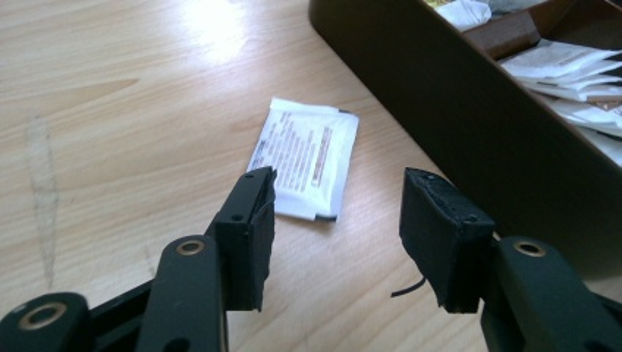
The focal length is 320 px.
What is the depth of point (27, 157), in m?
0.149
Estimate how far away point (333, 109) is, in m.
0.183
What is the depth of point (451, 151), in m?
0.160
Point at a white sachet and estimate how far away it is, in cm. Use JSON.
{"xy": [305, 156], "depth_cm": 16.0}
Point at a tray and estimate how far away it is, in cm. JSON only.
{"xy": [470, 110], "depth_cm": 14.1}
